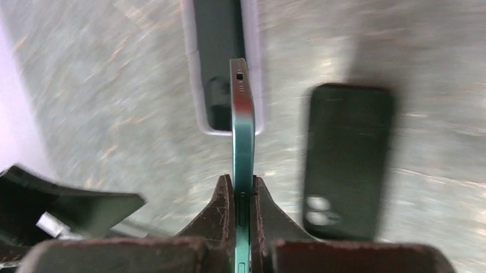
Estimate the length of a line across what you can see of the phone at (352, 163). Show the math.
Physical size ≈ 7.1 cm
Endpoints: (305, 159), (386, 166)
Apparent size = √((386 − 305)² + (166 − 159)²) = 81 px
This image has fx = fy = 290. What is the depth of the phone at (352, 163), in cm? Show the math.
Depth = focal length × physical size ÷ apparent size = 290 × 7.1 ÷ 81 = 25.4 cm
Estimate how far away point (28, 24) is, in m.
0.495
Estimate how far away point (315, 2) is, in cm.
23.7
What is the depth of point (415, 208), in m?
0.244
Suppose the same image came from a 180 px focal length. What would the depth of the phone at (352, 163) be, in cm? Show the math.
Depth = focal length × physical size ÷ apparent size = 180 × 7.1 ÷ 81 = 15.8 cm
